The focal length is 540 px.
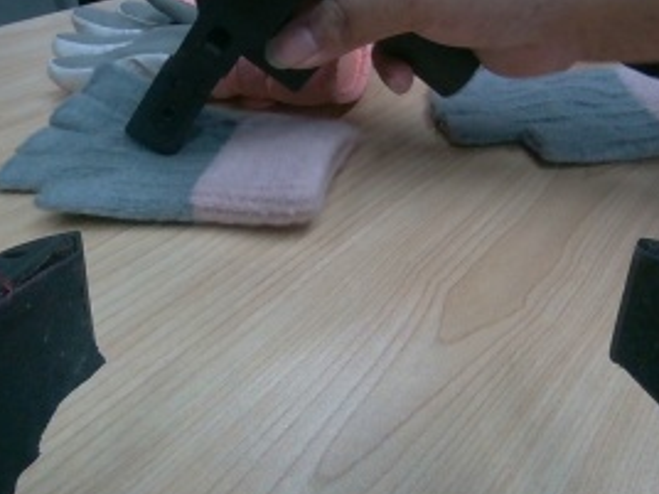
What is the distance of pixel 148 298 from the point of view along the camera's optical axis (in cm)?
18.3

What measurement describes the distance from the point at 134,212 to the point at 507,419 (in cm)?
15.7

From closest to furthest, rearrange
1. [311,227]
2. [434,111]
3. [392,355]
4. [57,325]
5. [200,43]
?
[57,325] < [392,355] < [200,43] < [311,227] < [434,111]

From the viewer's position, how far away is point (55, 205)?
215 millimetres

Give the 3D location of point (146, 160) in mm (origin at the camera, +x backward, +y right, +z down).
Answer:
(-238, -83, -39)

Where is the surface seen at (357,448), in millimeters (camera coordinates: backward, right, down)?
(-141, 7, 53)

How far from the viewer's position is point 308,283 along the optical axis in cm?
19.0

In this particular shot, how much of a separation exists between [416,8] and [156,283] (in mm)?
133

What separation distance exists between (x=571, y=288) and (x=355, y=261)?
0.075 m

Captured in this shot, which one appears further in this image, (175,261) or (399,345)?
(175,261)

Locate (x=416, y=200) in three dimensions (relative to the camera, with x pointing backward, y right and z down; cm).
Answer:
(-23.2, 3.7, -2.0)

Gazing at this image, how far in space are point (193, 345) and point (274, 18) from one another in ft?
0.374

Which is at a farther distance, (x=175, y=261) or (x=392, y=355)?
(x=175, y=261)

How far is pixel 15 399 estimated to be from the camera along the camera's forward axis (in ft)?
0.223

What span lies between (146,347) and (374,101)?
204mm

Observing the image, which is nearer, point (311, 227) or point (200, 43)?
point (200, 43)

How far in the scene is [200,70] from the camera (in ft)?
0.644

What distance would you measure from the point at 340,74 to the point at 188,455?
0.206m

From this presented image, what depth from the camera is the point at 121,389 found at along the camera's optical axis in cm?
15.3

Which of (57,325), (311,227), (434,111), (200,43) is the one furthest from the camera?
(434,111)

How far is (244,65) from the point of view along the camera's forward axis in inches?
11.09

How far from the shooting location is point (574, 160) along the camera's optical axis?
0.818 ft

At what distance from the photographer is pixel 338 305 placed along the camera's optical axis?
0.181 meters
